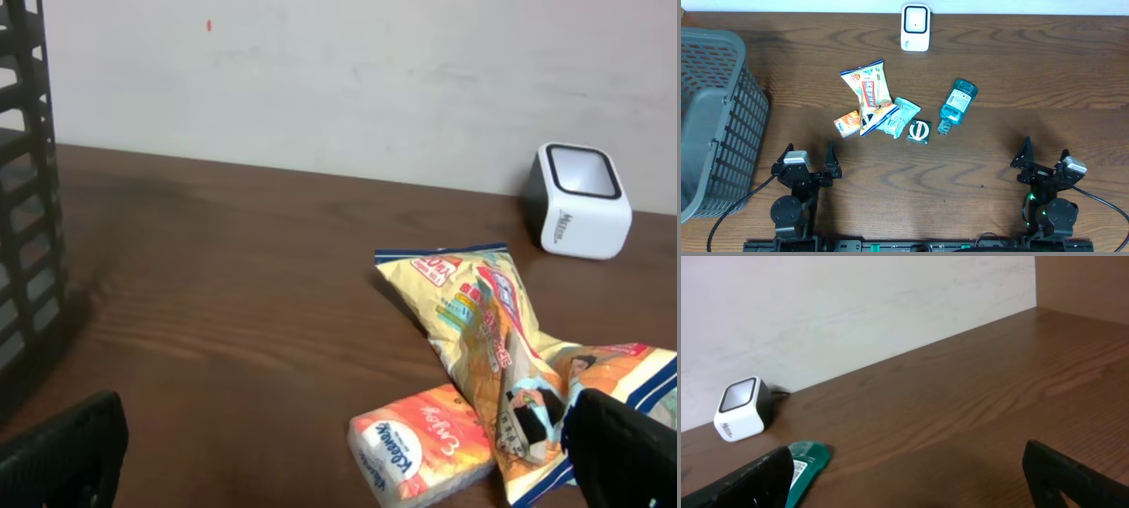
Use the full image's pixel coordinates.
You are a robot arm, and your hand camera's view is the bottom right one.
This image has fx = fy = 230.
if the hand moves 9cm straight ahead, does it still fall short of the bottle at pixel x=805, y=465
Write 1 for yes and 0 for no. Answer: 1
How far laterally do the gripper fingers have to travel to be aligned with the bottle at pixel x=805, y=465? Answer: Left by 13.7cm.
